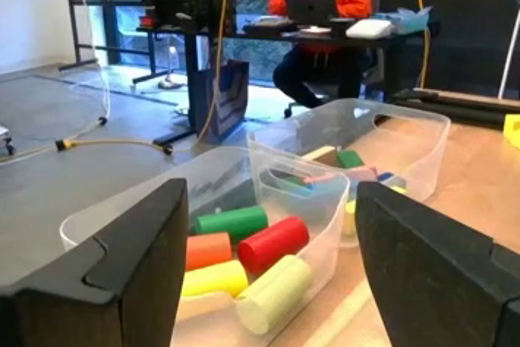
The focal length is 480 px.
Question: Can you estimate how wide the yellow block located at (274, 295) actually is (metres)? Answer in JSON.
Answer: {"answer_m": 0.032}

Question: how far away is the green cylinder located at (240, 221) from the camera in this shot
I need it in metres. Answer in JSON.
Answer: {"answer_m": 0.410}

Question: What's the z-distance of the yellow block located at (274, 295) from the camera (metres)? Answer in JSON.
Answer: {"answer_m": 0.327}

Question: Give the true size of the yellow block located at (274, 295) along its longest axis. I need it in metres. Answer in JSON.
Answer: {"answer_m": 0.064}

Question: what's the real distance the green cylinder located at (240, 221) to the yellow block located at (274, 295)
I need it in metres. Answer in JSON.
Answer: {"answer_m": 0.092}

